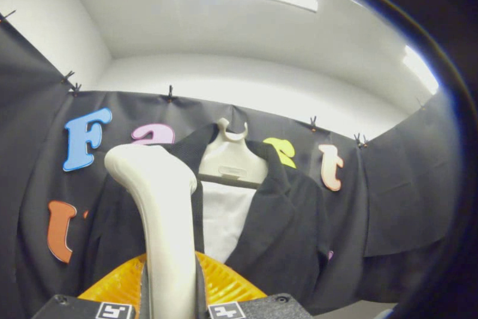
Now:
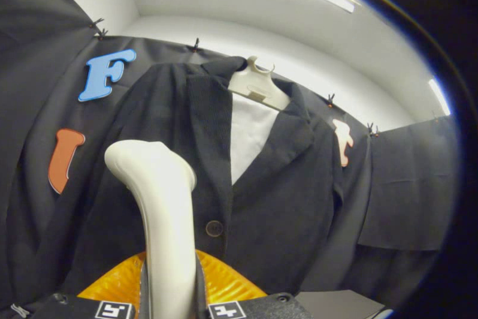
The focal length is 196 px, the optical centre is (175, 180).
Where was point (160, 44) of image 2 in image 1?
[134, 97]
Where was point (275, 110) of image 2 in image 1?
[252, 188]
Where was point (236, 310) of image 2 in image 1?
on the gripper
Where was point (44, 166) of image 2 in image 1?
[42, 237]
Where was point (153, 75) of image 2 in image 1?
hidden
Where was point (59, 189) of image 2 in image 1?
[62, 258]
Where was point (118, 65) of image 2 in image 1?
[96, 128]
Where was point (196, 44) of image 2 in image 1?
[170, 93]
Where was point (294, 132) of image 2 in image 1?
[272, 214]
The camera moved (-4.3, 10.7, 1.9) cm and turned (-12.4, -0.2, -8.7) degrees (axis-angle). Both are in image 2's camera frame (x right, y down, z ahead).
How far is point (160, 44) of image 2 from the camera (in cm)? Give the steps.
In image 1: (134, 97)
Lens distortion: too large to triangulate
Depth ≈ 81.8 cm
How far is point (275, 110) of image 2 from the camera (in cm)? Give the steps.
In image 1: (252, 188)
Lens distortion: too large to triangulate
Depth ≈ 27.9 cm
